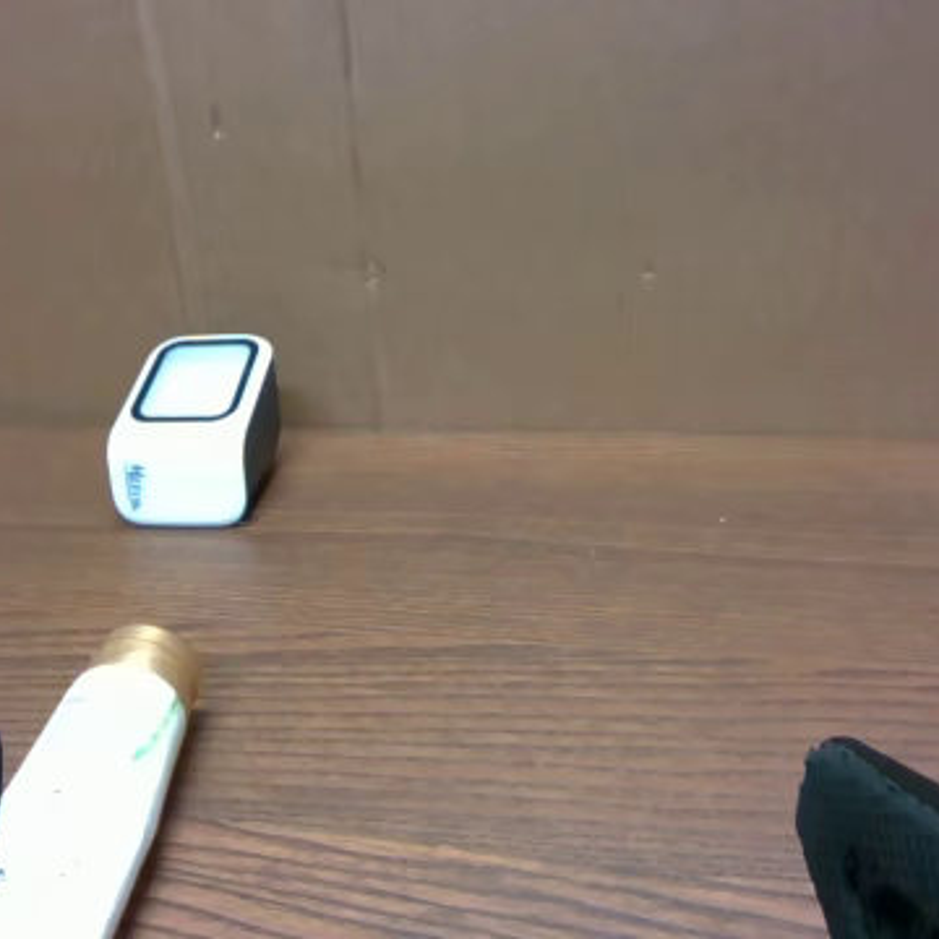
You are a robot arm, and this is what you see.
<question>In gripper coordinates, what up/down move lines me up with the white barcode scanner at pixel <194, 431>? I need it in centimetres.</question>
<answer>Down 12.7 centimetres.</answer>
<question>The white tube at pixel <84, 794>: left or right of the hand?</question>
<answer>Left.</answer>
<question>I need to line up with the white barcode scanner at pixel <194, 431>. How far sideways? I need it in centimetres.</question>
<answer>Left 13.0 centimetres.</answer>
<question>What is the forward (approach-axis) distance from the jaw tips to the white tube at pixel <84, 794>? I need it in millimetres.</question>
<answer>About 148 millimetres.</answer>
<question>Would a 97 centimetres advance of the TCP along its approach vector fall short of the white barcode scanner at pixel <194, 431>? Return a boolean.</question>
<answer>False</answer>
